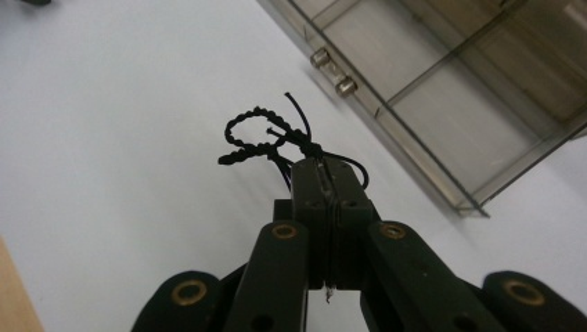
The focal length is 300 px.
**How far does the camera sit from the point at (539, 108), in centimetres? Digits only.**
18.2

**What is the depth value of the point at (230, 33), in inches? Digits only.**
8.5

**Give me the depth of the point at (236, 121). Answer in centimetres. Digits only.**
20.2

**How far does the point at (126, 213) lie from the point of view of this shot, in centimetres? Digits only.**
20.2

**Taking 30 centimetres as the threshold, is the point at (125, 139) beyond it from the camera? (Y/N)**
N

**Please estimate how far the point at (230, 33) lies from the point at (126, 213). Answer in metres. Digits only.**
0.145

